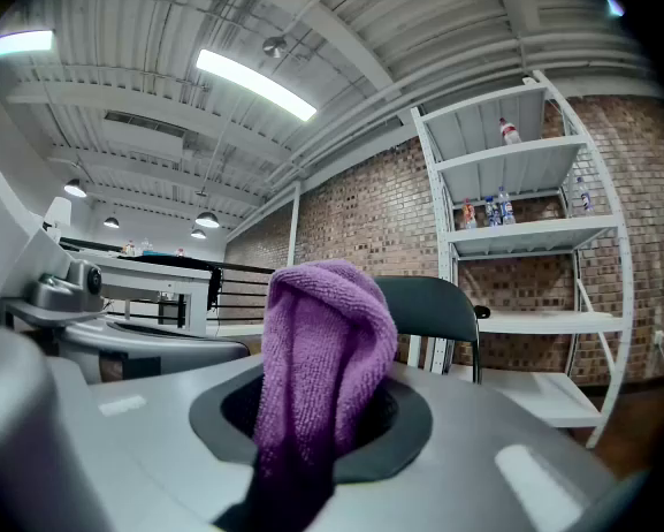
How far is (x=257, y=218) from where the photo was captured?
4179 millimetres

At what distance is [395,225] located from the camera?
5.544 feet

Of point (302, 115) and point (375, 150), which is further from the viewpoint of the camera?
point (375, 150)

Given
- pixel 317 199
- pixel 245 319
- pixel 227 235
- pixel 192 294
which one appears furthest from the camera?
pixel 227 235

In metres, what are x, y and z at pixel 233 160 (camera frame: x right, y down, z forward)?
(-1.725, -1.891, 2.525)

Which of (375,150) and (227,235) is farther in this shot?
(227,235)

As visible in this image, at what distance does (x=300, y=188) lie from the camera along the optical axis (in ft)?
9.646

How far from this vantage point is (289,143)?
2.335 metres

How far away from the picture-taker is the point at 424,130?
90.9cm

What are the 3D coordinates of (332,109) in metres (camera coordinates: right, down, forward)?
(0.040, -1.934, 1.737)

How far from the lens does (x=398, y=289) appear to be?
0.522 metres

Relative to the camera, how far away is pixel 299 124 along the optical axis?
197.7cm

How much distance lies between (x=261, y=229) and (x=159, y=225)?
12.738ft

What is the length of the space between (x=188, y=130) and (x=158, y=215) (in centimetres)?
420.8

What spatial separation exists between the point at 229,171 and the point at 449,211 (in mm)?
3632

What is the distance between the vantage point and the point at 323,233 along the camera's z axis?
239.6 centimetres

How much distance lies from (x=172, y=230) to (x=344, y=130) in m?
5.935
